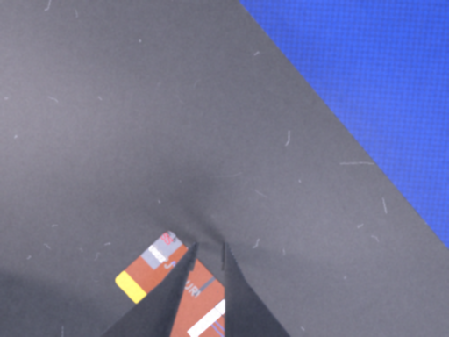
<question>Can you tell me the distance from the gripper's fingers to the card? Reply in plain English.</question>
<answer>Roughly 3.7 cm.</answer>
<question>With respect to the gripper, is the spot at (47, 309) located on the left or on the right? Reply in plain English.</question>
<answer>My answer: left.</answer>
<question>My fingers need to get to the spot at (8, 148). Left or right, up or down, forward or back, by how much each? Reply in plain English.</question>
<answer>Go 14.1 cm left, 6.6 cm up and 0.5 cm forward.</answer>
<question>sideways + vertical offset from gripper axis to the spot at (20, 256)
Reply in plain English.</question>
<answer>Needs 13.6 cm left and 1.1 cm down to point at the spot at (20, 256).</answer>
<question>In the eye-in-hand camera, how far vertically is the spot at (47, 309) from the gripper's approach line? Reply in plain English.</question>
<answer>About 4.9 cm down.</answer>
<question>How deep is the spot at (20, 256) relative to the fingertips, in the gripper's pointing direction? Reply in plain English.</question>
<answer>0.5 cm in the pointing direction.</answer>
